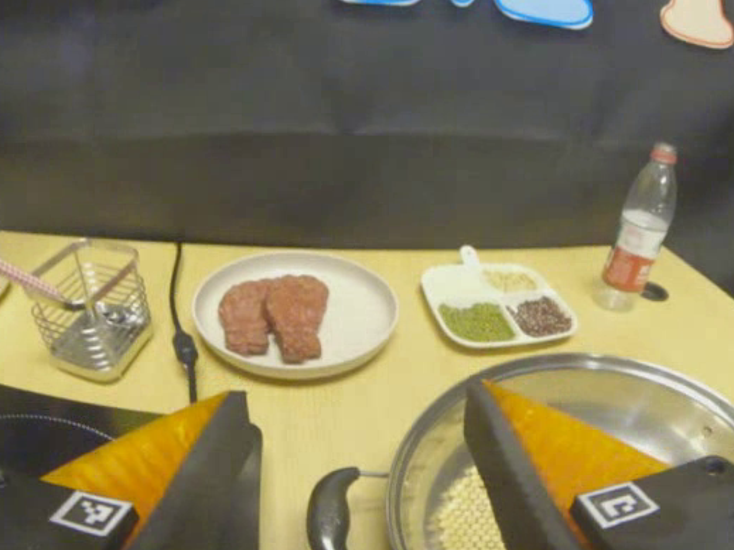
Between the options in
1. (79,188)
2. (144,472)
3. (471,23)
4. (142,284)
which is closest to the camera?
(144,472)

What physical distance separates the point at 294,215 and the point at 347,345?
0.772ft

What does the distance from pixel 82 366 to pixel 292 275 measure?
9.91 inches

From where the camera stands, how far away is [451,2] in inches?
17.99

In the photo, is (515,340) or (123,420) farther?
(515,340)

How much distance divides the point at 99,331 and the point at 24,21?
1.542ft

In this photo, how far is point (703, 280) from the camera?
1.912 ft

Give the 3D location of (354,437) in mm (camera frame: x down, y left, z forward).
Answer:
(154, 9, 355)

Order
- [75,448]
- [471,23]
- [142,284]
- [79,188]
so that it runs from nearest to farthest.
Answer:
[75,448]
[142,284]
[471,23]
[79,188]

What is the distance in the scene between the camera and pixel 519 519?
92 millimetres

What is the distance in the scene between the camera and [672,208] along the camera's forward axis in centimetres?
45.1

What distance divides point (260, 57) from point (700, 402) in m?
0.613

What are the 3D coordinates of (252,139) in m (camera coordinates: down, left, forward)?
(-0.191, 0.144, 0.530)

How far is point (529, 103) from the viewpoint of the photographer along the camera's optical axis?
1.771ft

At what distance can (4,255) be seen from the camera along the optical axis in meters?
0.505

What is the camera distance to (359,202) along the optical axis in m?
0.596

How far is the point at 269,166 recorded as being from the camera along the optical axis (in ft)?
1.816

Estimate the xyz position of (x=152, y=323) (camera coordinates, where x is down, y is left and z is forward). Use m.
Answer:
(0.068, 0.233, 0.458)

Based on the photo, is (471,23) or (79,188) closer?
(471,23)

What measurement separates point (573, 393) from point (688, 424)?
111 mm

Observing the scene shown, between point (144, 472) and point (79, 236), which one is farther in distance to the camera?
point (79, 236)

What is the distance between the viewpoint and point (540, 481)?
0.097 metres

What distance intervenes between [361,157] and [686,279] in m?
0.550
